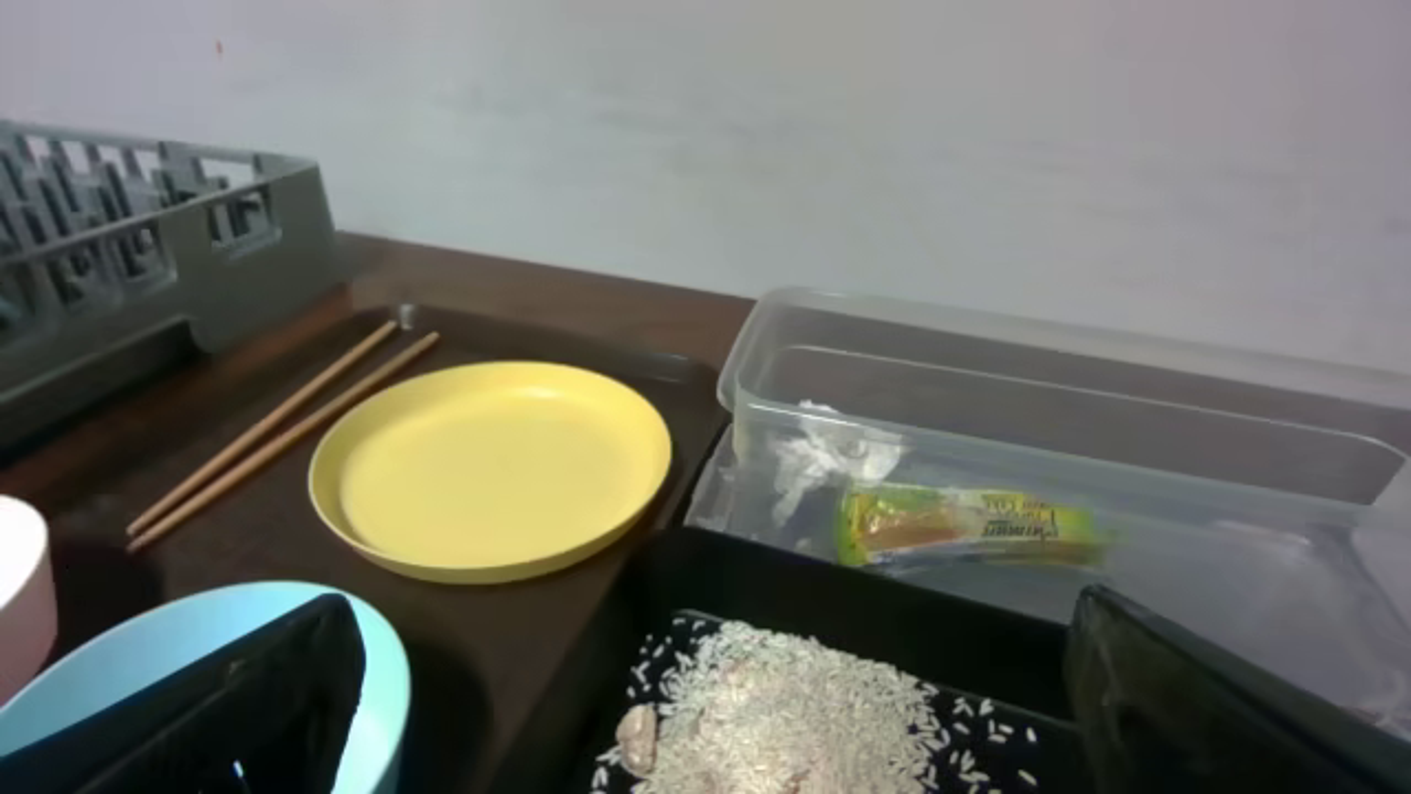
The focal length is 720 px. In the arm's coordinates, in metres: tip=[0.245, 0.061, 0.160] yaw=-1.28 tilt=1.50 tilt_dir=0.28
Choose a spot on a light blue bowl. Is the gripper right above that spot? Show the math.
Light blue bowl: at (139, 651)
Going straight down, the gripper lands: below the picture
Offset right in the picture ≈ -0.184 m
Offset up in the picture ≈ 0.100 m
Picture right, in the arm's axes = (cos(yaw), sin(yaw)) = (cos(-1.28), sin(-1.28)) = (0.287, -0.958)
Picture up, in the arm's axes = (-sin(yaw), cos(yaw)) = (0.958, 0.287)
Move = offset right × picture right + offset up × picture up = -0.184 × (0.287, -0.958) + 0.100 × (0.958, 0.287) = (0.043, 0.205) m
Target = tip + move = (0.245, 0.061) + (0.043, 0.205) = (0.288, 0.266) m
Distance to move = √(0.043² + 0.205²) = 0.209 m
Lined up (within 0.02 m)? 0.209 ≥ 0.02, so no
